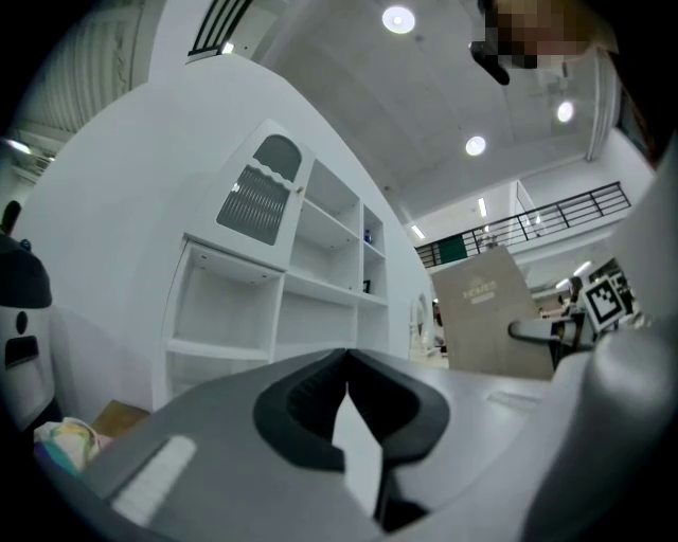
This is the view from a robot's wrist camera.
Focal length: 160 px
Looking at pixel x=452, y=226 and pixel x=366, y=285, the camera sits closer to pixel x=366, y=285.
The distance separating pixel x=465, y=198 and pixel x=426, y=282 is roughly 4.04 m.
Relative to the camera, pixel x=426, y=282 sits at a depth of 2.66 m.
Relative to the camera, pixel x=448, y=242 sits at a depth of 4.37 m.
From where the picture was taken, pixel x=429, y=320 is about 2.31 m away.
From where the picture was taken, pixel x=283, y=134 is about 0.60 m away.
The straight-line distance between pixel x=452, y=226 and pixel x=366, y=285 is 5.14 m.
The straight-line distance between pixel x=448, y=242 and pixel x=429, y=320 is 3.25 m.
